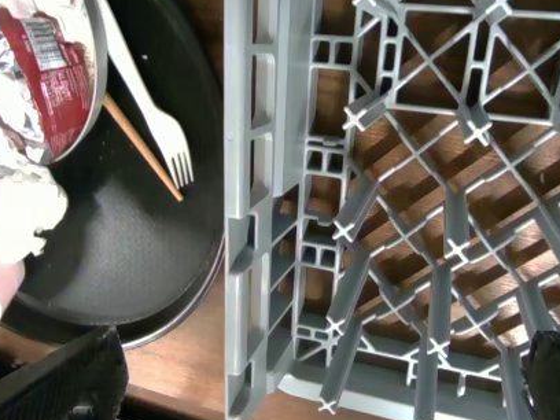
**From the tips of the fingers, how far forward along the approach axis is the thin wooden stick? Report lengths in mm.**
247mm

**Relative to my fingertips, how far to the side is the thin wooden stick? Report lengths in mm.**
Left 158mm

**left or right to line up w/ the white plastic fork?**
Left

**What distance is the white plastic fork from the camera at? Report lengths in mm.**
318mm

